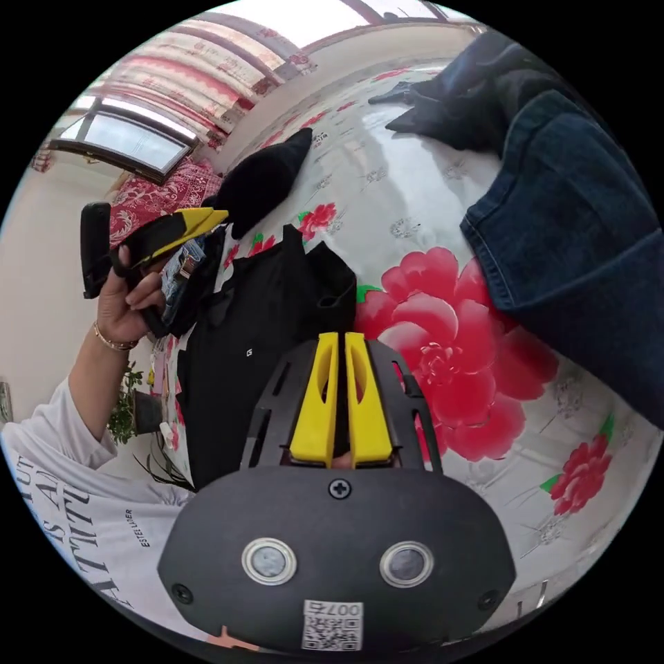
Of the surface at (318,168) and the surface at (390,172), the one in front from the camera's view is the surface at (390,172).
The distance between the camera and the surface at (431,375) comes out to 18.6 centimeters.
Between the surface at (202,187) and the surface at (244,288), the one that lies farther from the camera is the surface at (202,187).
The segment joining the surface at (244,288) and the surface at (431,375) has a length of 43.6 centimeters.
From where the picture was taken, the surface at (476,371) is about 16.0 centimeters away.
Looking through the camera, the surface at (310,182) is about 41.0 centimeters away.
